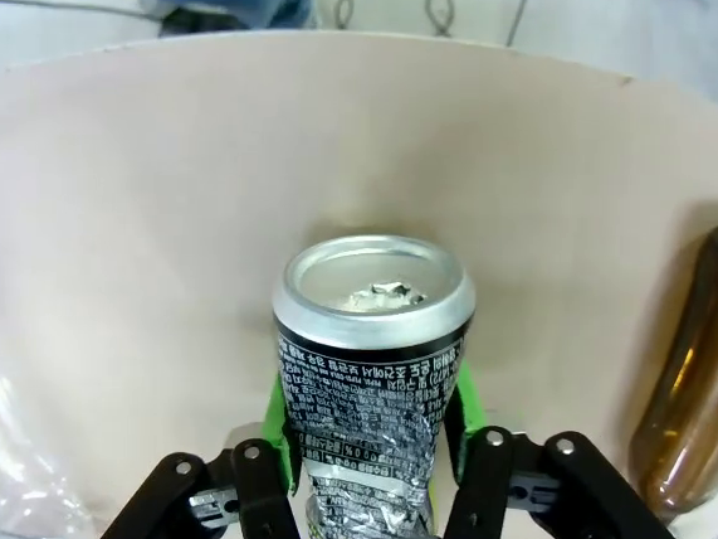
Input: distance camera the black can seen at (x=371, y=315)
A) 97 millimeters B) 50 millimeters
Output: A
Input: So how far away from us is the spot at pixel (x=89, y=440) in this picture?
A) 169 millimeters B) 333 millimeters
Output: A
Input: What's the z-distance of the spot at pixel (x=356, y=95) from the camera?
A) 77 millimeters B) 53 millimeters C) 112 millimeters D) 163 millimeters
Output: C
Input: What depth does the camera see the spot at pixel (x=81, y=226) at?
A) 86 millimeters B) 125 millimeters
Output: B
